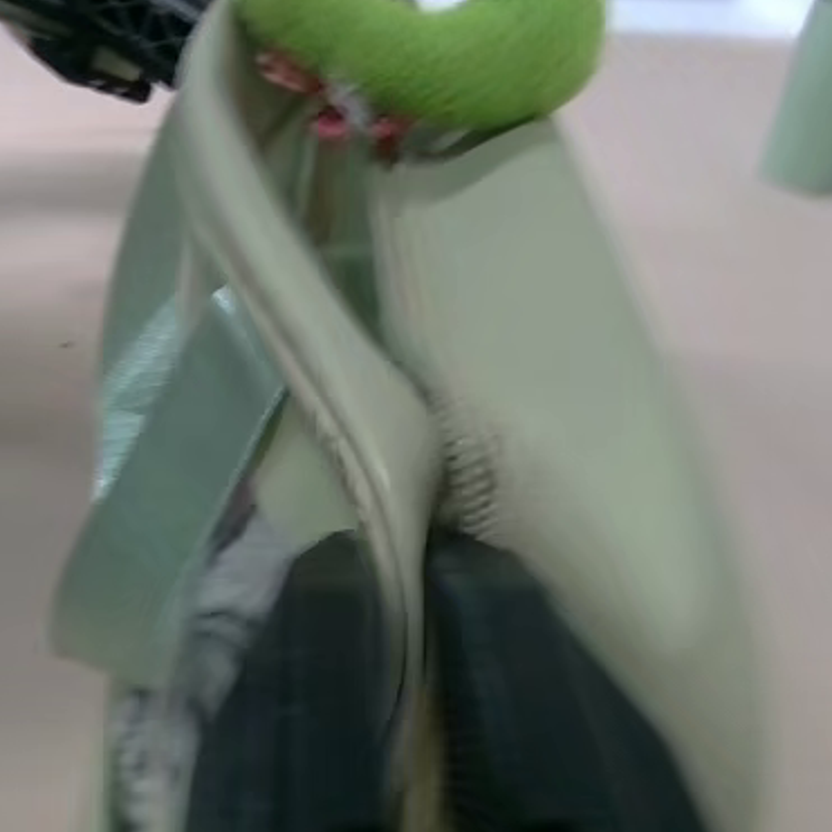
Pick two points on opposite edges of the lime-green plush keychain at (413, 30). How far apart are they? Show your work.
True span ≈ 5.4 cm
Opposite edges: (252, 30), (602, 30)
Span in the image = 602 - 252 = 350 px
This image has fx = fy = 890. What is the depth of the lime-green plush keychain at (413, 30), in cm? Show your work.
Depth = focal length × true span / span in the image = 890 × 5.4 / 350 = 13.7 cm
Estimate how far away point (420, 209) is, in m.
0.132
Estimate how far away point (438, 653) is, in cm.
7.6
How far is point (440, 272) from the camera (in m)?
0.124
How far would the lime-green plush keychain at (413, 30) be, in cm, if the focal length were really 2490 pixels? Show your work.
Depth = focal length × true span / span in the image = 2490 × 5.4 / 350 = 38.4 cm
